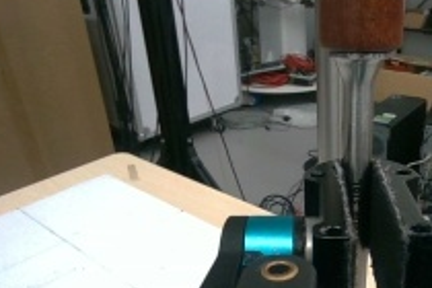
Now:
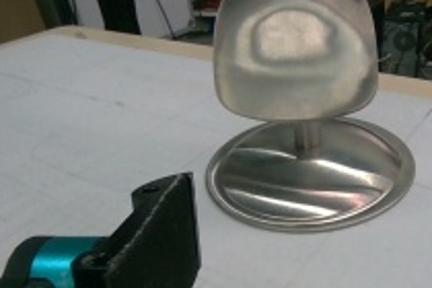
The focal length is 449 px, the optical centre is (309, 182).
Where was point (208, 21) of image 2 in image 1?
[256, 97]
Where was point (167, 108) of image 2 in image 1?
out of view
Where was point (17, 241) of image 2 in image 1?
out of view
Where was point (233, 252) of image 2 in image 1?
out of view
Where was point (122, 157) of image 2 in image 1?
out of view
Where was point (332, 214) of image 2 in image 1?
out of view
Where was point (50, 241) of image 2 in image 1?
on the gripper
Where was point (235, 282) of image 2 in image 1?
out of view
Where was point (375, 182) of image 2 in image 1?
out of view
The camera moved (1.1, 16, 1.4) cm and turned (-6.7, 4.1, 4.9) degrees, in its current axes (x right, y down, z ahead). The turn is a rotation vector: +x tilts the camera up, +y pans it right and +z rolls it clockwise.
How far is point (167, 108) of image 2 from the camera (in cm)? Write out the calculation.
Match in image 1: out of view, so can't triangulate
Depth ≈ 42.2 cm
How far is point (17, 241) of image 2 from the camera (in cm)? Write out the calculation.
Match in image 1: out of view, so can't triangulate
Depth ≈ 27.3 cm
